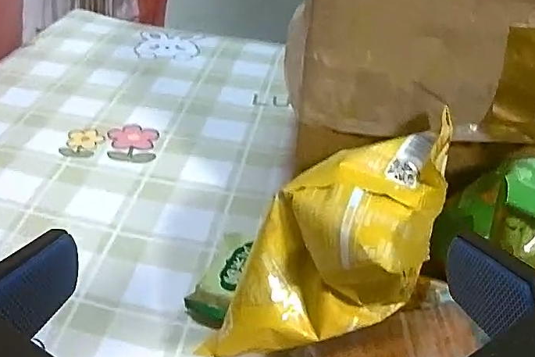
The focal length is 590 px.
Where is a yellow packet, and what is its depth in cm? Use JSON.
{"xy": [338, 255], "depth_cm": 22.8}
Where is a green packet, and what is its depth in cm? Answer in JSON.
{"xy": [208, 301], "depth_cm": 30.6}
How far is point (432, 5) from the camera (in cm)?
28.3
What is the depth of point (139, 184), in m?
0.42
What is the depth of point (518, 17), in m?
0.28
